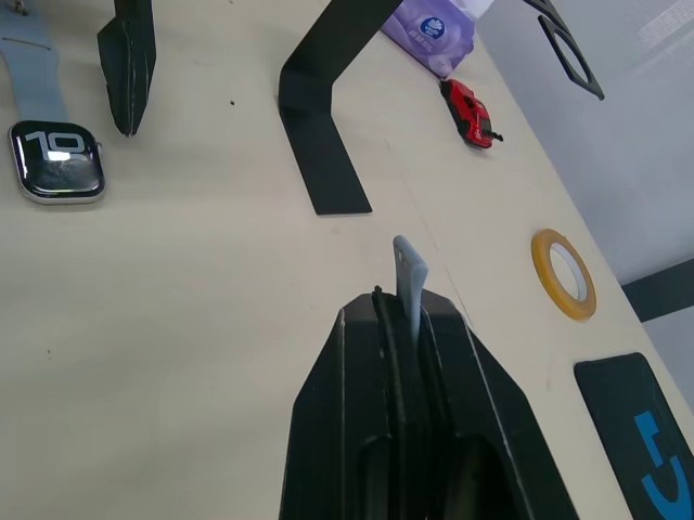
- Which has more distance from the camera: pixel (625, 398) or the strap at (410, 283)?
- pixel (625, 398)
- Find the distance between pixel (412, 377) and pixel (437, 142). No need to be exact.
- ~43 centimeters
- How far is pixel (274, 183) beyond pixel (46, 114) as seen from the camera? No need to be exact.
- ~7 centimeters
